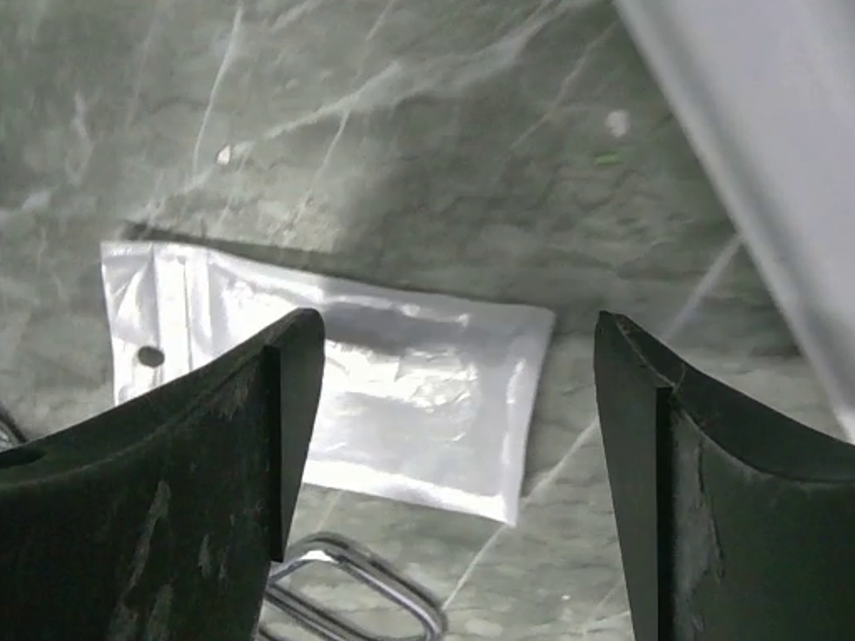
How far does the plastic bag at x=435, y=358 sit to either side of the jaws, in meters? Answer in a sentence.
The horizontal offset in the image from the tool tip to the plastic bag at x=435, y=358 is 0.006 m left.

